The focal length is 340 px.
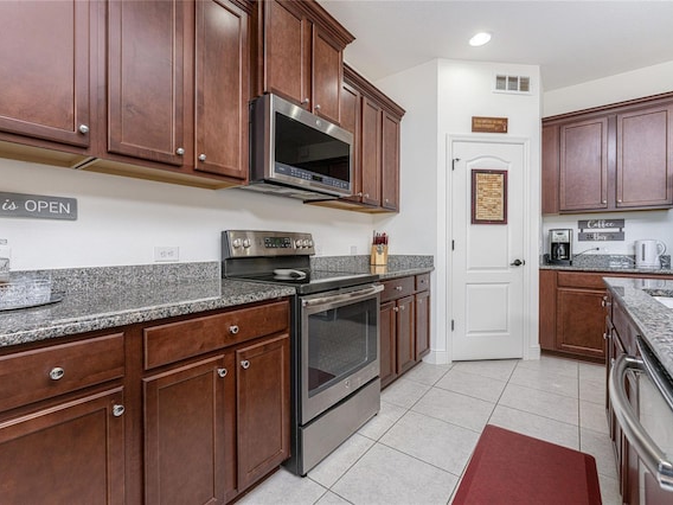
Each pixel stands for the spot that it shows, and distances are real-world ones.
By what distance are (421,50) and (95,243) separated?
307 centimetres

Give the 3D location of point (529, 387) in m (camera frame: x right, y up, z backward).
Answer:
(1.52, -1.07, -2.76)

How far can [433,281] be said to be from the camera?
333cm

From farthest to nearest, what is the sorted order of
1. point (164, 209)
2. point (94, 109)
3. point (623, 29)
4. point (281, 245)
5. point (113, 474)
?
point (623, 29), point (281, 245), point (164, 209), point (94, 109), point (113, 474)

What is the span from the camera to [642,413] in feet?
3.13

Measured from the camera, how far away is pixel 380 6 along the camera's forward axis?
2492 millimetres

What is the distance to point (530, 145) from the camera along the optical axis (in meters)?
3.39

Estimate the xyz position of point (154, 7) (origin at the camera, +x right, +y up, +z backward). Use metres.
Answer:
(-0.77, 1.03, -1.38)

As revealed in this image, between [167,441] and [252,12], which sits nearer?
[167,441]

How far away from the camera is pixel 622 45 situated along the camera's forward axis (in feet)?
10.2

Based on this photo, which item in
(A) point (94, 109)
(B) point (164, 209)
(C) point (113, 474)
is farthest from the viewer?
(B) point (164, 209)

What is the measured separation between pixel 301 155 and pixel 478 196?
205 cm

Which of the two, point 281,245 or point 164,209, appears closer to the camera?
point 164,209

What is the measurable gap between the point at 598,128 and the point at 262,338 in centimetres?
384

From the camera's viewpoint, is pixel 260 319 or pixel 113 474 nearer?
pixel 113 474

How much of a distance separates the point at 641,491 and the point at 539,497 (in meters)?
0.74

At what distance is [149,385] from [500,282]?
10.5ft

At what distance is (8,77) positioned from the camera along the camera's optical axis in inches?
40.3

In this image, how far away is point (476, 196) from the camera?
3.33 m

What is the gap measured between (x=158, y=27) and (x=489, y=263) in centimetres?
317

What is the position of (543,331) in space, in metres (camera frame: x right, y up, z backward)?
(2.06, -0.79, -3.49)

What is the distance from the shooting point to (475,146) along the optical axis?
3337 mm

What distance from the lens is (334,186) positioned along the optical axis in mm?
2291
